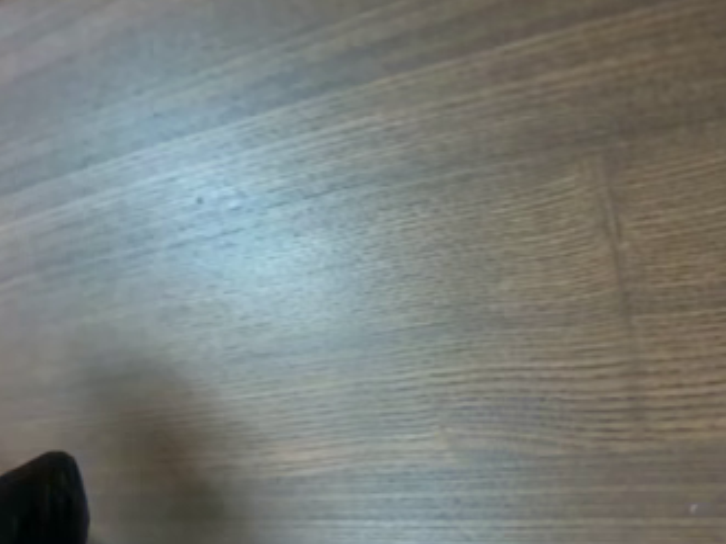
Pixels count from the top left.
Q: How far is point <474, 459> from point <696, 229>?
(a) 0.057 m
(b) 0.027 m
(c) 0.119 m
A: (c)
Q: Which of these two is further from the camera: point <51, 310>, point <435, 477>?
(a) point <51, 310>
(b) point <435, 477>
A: (a)
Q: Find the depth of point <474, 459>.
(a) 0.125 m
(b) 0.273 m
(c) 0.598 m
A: (b)
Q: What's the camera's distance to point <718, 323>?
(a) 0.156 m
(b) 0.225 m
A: (b)
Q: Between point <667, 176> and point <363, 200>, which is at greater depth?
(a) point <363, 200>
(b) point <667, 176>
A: (a)
